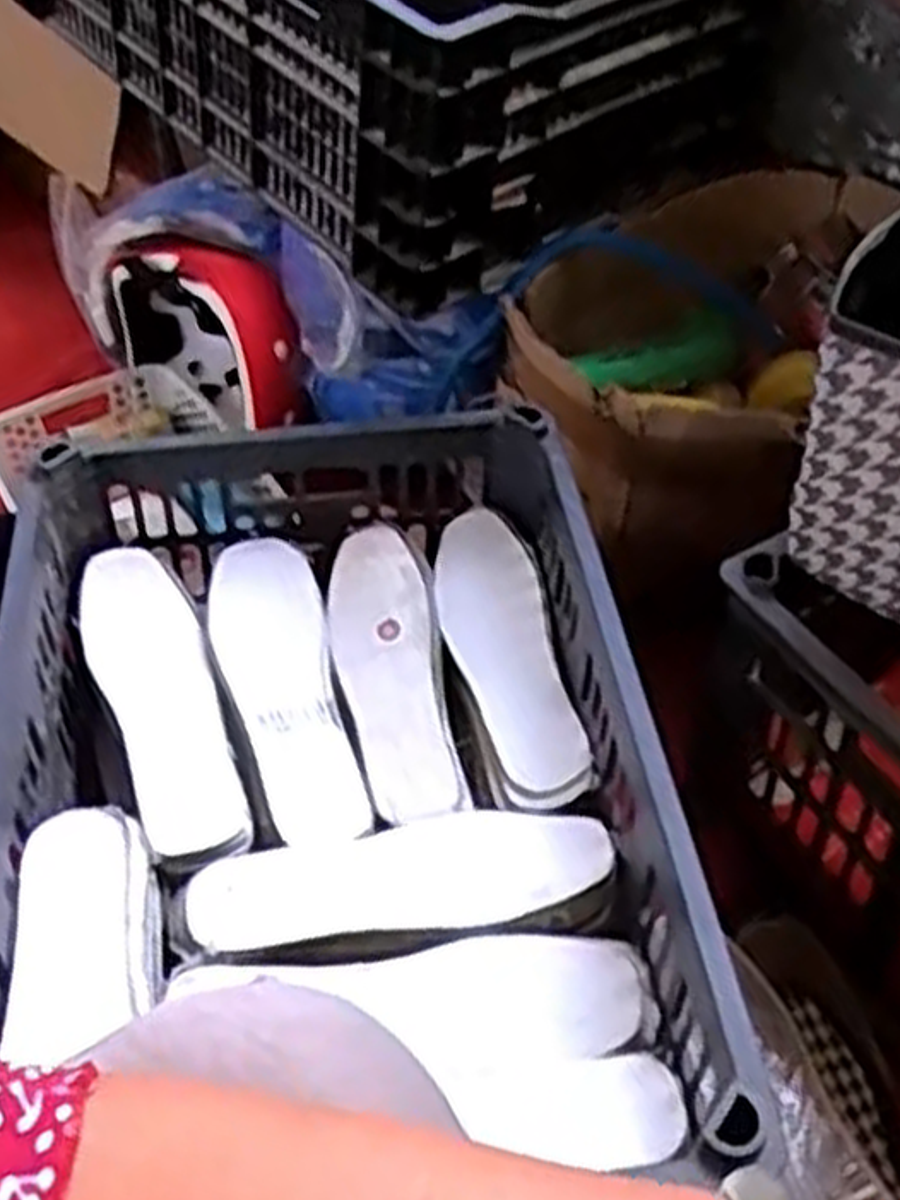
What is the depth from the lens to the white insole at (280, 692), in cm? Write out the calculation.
Edge pixels: (247, 540), (318, 842)
Actual span across the view ≈ 19.0 cm
Span in pixels = sqrt((318 - 247)^2 + (842 - 540)^2) = 310 px
Focal length ≈ 1280 px
Distance from the camera = focal length * actual span / span in pixels = 1280 * 19.0 / 310 = 78.5 cm
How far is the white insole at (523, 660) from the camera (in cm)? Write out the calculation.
Edge pixels: (464, 513), (551, 812)
Actual span across the view ≈ 19.7 cm
Span in pixels = sqrt((551 - 464)^2 + (812 - 513)^2) = 311 px
Distance from the camera = focal length * actual span / span in pixels = 1280 * 19.7 / 311 = 81.1 cm
